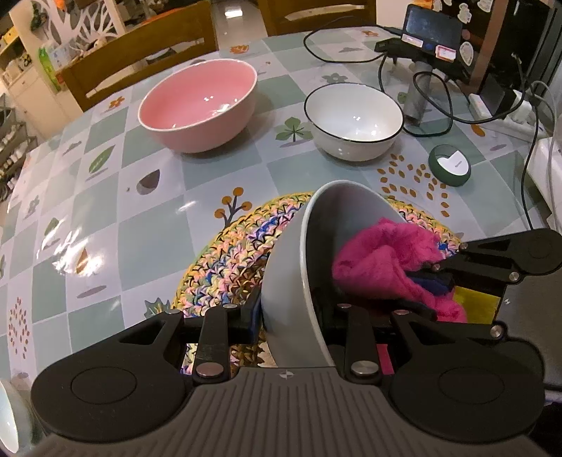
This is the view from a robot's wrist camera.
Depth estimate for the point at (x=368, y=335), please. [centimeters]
7.7 centimeters
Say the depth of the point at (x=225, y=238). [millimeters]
257 millimeters
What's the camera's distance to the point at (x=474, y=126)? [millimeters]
331 millimeters
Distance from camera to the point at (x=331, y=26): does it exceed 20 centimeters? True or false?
true
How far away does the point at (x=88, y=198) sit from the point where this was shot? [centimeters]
31.5 centimeters
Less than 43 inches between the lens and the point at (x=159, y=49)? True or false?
true
